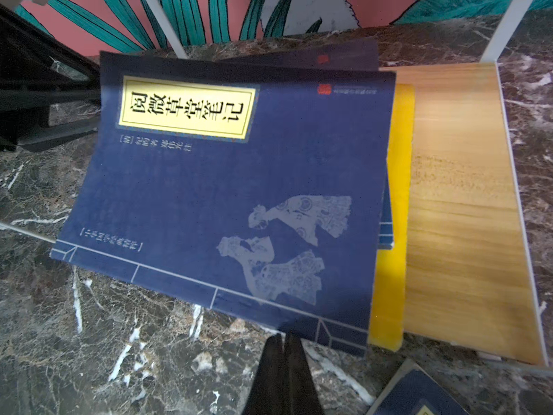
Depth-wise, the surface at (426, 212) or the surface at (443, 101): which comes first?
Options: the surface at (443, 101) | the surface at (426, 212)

the surface at (426, 212)

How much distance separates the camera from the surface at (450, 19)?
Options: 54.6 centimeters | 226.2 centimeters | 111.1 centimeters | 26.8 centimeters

26.8 centimeters

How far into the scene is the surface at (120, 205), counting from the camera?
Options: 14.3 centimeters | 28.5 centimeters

14.3 centimeters

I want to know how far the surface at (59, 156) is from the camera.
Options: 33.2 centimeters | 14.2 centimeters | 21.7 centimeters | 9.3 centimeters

33.2 centimeters

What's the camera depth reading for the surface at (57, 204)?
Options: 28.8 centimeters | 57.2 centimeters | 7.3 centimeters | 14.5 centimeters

28.8 centimeters

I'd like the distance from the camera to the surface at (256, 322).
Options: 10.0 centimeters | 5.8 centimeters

10.0 centimeters

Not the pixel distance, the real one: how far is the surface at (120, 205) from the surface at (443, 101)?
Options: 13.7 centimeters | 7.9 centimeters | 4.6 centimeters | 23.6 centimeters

23.6 centimeters

